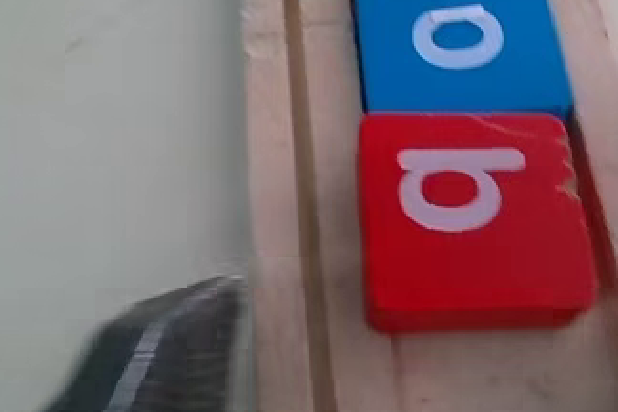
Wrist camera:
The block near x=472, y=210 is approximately 2.9 cm in width.
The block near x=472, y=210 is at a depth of 9.8 cm.
